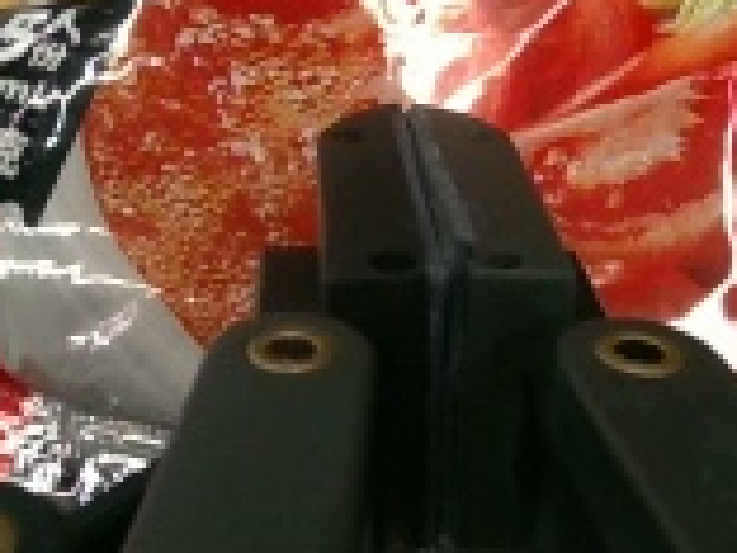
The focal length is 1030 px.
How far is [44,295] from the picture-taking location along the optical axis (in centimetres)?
10.4

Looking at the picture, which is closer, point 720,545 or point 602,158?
point 720,545

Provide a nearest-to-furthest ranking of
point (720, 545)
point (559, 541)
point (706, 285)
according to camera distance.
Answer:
point (720, 545)
point (559, 541)
point (706, 285)

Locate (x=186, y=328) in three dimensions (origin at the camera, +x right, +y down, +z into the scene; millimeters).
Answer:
(-17, 5, 93)

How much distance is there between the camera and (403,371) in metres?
0.081

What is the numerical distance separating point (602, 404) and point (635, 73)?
59mm

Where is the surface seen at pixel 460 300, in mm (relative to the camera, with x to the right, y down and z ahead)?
(7, 2, 79)

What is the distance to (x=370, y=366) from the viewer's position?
74 mm

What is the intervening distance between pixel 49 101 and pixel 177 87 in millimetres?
14

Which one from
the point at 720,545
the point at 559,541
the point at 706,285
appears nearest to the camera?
the point at 720,545

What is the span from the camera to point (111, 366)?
96mm

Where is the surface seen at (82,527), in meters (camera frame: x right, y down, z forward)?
(-0.018, 0.016, 0.064)

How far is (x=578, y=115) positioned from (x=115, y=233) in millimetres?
53

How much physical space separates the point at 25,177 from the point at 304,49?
0.036m

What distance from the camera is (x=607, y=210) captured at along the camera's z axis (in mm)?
104

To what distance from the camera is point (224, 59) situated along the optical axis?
0.119 metres

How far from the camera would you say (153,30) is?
11.9cm

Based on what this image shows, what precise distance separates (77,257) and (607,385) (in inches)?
2.29

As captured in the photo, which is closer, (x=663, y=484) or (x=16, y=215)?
(x=663, y=484)

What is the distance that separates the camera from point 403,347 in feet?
0.265

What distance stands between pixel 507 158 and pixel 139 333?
38 mm

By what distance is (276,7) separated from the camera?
0.409 feet

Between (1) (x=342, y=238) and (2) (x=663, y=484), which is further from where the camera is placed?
(1) (x=342, y=238)
